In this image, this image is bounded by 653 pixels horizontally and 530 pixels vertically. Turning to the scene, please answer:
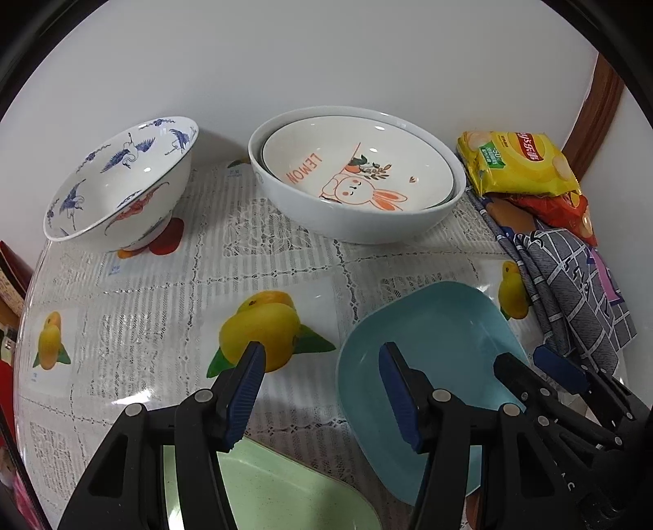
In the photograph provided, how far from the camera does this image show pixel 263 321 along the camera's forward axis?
0.167 metres

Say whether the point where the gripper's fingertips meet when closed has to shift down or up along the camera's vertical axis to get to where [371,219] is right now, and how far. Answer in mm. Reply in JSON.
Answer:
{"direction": "up", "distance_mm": 76}

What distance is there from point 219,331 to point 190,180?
202 millimetres

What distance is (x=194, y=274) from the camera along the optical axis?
191 millimetres

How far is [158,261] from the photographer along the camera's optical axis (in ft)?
0.642

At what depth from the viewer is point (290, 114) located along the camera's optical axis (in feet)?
0.740

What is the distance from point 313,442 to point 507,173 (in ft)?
1.127

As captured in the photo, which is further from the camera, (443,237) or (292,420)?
(443,237)

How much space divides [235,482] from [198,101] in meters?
0.353

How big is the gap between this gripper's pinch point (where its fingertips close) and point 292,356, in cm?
4.1

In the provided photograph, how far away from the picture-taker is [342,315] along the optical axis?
18.0 centimetres

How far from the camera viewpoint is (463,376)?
0.515ft

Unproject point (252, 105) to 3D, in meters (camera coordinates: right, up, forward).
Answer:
(-0.080, 0.207, 0.230)

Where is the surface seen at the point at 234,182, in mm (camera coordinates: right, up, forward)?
(-99, 115, 256)

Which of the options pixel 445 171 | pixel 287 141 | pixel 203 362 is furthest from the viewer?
pixel 287 141

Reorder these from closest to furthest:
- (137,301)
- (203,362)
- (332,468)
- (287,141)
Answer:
(332,468) < (203,362) < (137,301) < (287,141)

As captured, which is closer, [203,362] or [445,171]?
[203,362]

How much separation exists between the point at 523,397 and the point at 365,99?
331 millimetres

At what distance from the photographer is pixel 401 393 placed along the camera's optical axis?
0.272ft

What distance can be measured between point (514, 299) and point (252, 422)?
259 millimetres

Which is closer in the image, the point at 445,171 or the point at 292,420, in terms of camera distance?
the point at 292,420

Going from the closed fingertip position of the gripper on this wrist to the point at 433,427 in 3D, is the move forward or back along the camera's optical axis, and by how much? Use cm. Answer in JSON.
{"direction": "back", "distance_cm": 6.6}

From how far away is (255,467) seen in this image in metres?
0.113

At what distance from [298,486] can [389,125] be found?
34.0 centimetres

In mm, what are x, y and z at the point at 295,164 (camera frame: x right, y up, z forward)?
(-28, 125, 240)

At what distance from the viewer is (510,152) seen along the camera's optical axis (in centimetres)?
22.3

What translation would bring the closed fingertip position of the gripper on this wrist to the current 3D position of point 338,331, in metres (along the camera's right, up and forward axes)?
(0.012, 0.001, 0.044)
